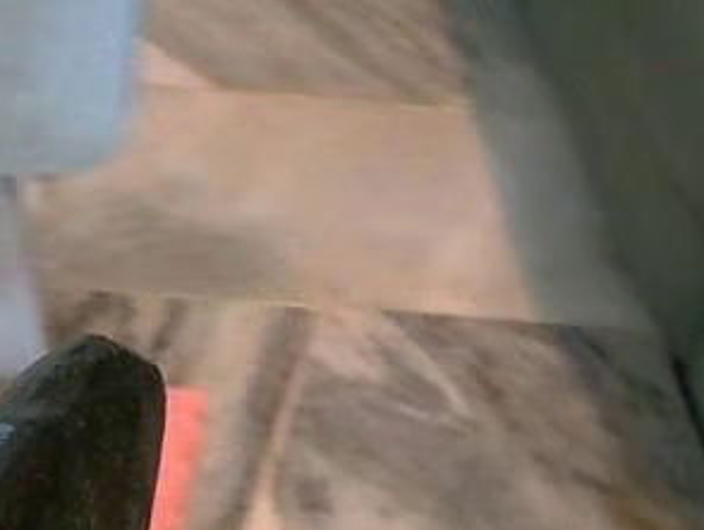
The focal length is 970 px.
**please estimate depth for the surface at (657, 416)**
913 millimeters

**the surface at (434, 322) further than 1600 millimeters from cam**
no

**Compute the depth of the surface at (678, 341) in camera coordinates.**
875 millimeters

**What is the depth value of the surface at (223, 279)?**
964 millimeters

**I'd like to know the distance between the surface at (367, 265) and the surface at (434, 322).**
93 millimeters

